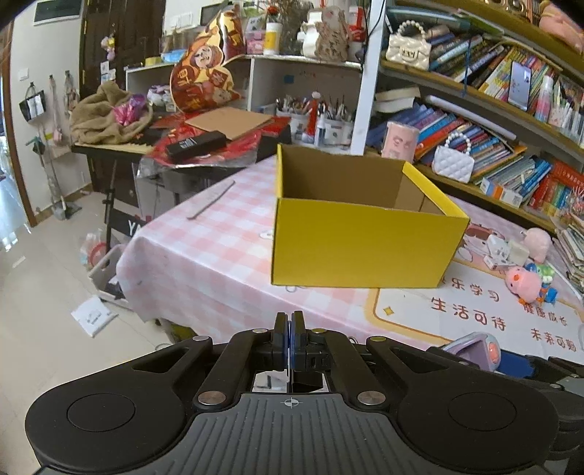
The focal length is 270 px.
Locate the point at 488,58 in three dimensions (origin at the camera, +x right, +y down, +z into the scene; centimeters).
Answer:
(56.9, -56.7, 48.6)

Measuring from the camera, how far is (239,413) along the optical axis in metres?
0.054

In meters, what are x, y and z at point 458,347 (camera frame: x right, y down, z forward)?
(0.116, 0.067, 0.158)

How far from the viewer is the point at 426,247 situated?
0.310 m

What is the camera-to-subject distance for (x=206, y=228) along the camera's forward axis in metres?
0.420

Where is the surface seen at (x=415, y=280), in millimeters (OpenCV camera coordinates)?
(166, 39, 346)

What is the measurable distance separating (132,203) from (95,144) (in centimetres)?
101.0

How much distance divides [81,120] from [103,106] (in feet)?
0.362

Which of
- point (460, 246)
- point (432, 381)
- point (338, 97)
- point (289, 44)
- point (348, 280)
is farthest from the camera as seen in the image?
point (338, 97)

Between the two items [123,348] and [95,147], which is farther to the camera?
[123,348]

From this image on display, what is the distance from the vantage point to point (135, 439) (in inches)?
1.58

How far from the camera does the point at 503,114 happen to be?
588mm

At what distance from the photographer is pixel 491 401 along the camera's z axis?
48mm

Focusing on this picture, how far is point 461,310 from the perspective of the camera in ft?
1.077

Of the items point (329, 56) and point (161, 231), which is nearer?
point (161, 231)

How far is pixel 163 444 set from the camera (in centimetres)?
4.1

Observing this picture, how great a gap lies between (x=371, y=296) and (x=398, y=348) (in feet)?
0.854

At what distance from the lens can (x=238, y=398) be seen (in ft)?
0.198

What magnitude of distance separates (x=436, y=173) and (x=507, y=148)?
282 mm

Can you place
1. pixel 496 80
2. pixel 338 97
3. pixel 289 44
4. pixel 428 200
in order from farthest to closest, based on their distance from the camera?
pixel 338 97, pixel 289 44, pixel 496 80, pixel 428 200

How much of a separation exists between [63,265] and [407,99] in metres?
1.963

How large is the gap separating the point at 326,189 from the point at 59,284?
1.597 m

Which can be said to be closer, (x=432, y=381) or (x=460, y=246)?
(x=432, y=381)
